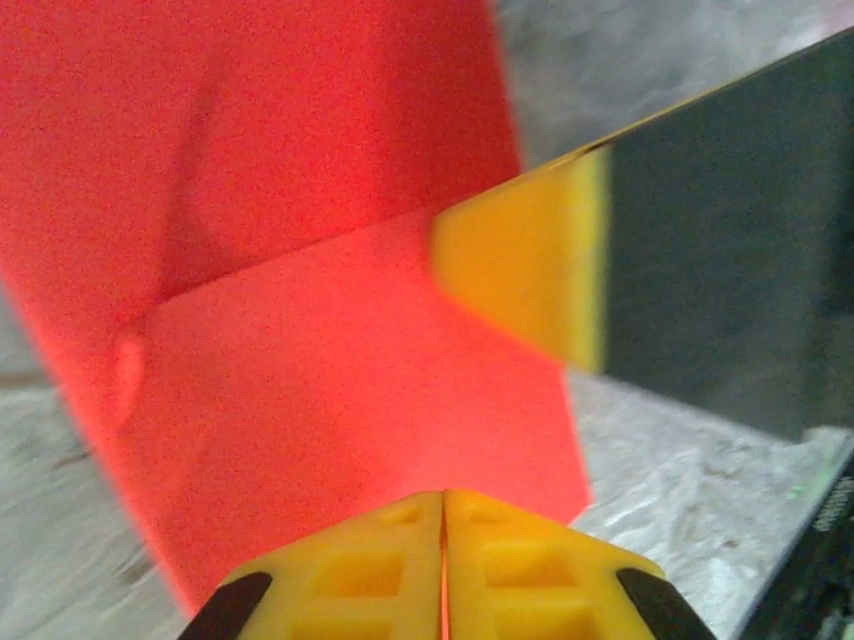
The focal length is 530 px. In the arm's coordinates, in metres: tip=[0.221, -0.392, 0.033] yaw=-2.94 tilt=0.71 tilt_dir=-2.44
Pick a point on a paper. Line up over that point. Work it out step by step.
Paper: at (334, 387)
Spot straight below the gripper: (383, 479)
Gap right in the picture ≈ -0.011 m
Gap up in the picture ≈ 0.022 m
Picture right, in the arm's axes = (cos(yaw), sin(yaw)) = (cos(-2.94), sin(-2.94)) = (-0.980, -0.200)
Picture up, in the arm's axes = (-sin(yaw), cos(yaw)) = (0.200, -0.980)
Move = gap right · picture right + gap up · picture up = -0.011 · (-0.980, -0.200) + 0.022 · (0.200, -0.980) = (0.015, -0.019) m
Goal = tip + move = (0.221, -0.392) + (0.015, -0.019) = (0.236, -0.411) m
Distance to move = √(0.015² + (-0.019)²) = 0.024 m
Already lined up (within 0.02 m)? 0.024 ≥ 0.02, so no
